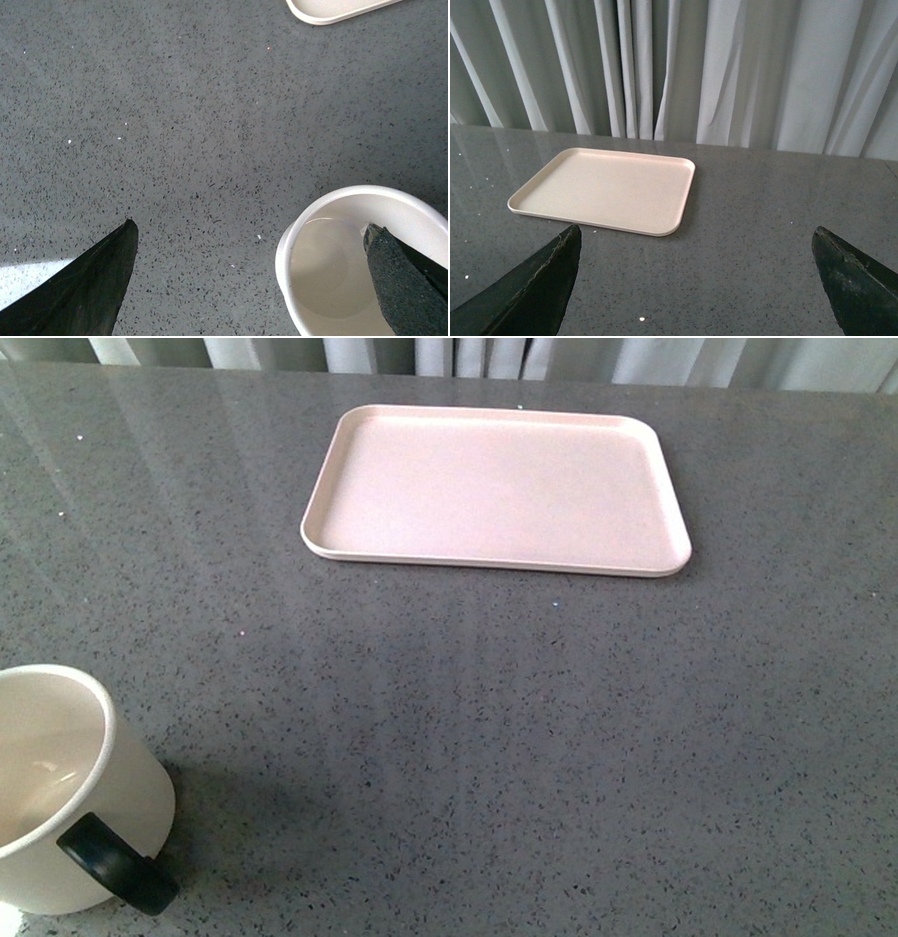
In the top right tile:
Please determine how far apart pixel (571, 240) and the plate near (605, 189) are. Roughly is fine. Use a full sentence. Answer: The direct distance between pixel (571, 240) and the plate near (605, 189) works out to 18 inches.
Please determine how far apart pixel (502, 255) and pixel (834, 245) are. Roughly is fine. Use a full sentence. Answer: The direct distance between pixel (502, 255) and pixel (834, 245) works out to 17 inches.
Please determine how far apart pixel (722, 223) and pixel (496, 55) are. Roughly is fine. Use a full sentence. Answer: The direct distance between pixel (722, 223) and pixel (496, 55) works out to 27 inches.
